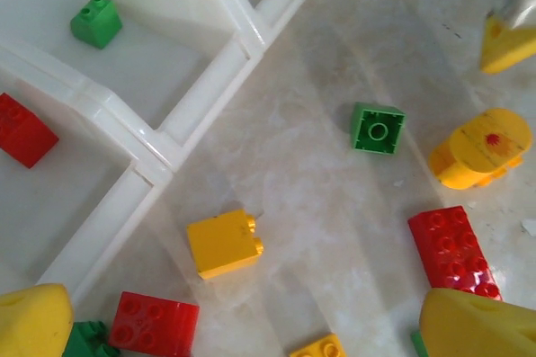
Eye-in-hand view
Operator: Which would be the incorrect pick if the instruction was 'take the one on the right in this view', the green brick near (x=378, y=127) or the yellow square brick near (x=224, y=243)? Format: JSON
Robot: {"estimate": "the yellow square brick"}
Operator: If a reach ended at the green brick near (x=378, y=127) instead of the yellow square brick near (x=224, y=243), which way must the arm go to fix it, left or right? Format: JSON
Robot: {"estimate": "left"}
